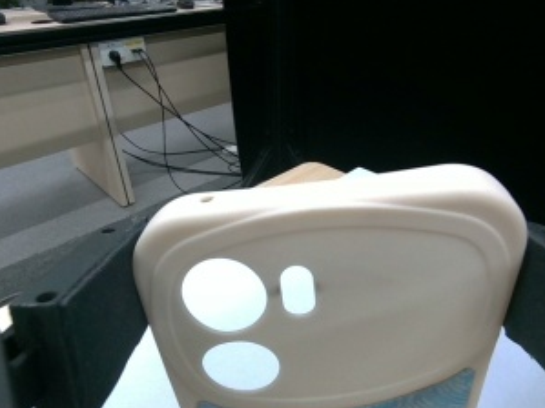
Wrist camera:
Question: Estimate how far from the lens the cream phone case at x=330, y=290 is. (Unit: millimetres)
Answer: Around 82 mm.

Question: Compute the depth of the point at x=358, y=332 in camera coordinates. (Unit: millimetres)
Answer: About 86 mm from the camera.

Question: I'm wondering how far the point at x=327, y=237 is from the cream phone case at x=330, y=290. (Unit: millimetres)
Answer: Approximately 13 mm.

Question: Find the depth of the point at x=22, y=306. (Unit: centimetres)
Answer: Roughly 6.2 cm.

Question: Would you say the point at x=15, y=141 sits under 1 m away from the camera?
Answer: nope

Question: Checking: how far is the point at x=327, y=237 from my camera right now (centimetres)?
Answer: Close to 7.7 cm.

